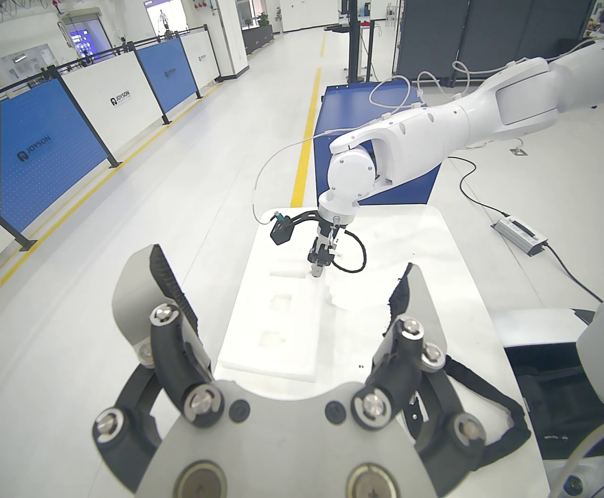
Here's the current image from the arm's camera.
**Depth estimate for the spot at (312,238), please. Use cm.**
71.7

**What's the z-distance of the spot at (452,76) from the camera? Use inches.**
126.2

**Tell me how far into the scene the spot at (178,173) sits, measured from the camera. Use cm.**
248.9

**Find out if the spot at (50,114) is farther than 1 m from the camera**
Yes.

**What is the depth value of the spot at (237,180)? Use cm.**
220.1

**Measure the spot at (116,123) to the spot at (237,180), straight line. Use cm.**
219.9

